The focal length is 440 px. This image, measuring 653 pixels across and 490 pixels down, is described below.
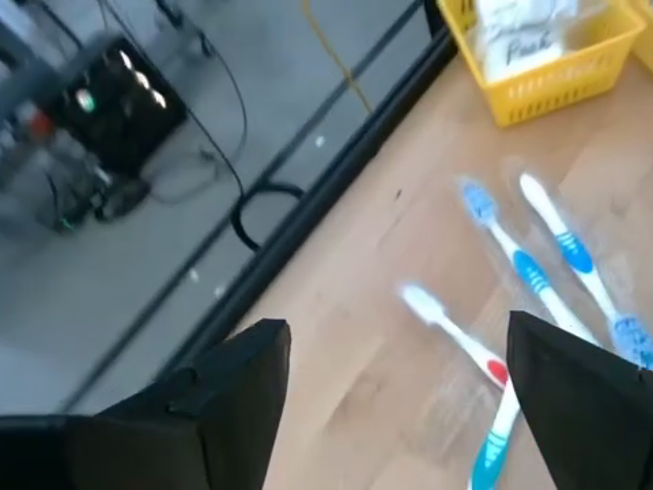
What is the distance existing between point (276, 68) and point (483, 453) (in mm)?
2286

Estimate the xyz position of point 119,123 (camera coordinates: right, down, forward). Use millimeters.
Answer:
(-978, -577, 2151)

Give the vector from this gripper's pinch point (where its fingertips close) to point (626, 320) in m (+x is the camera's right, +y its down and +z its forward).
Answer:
(0.146, 0.021, 0.119)

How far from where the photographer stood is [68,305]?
6.205 ft

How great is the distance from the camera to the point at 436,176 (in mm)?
358

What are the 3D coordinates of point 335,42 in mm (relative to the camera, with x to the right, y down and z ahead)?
(46, -991, 2165)

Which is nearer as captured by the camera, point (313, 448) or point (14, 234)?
point (313, 448)

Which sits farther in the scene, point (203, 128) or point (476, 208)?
point (203, 128)

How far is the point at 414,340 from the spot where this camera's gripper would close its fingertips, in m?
0.190

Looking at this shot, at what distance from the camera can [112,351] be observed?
1.634m

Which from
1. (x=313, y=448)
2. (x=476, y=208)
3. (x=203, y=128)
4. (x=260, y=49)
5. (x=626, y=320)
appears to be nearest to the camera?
(x=626, y=320)

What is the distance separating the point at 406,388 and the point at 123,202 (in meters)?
2.100

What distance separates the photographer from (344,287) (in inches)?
13.14

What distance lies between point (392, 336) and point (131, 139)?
2.231 metres

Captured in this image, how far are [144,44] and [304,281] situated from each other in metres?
2.982

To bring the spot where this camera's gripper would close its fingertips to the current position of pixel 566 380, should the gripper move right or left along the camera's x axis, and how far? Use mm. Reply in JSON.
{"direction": "right", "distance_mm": 26}

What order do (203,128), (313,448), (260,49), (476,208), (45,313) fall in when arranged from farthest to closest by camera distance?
(260,49)
(203,128)
(45,313)
(476,208)
(313,448)

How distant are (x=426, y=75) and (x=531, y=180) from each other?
164mm

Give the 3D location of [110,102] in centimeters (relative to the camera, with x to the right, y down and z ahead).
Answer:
(-99.1, -65.6, 209.7)

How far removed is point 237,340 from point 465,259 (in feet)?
0.807

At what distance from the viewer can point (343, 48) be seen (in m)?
2.101

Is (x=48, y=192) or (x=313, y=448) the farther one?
(x=48, y=192)

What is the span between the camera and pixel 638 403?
0.060 m

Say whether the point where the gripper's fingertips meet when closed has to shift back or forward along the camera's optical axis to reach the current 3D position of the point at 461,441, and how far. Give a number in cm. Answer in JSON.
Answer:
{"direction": "forward", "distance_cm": 13.5}

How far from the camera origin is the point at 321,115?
1.881 metres

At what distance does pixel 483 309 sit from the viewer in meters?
0.280

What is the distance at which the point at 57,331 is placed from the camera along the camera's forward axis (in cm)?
182.6
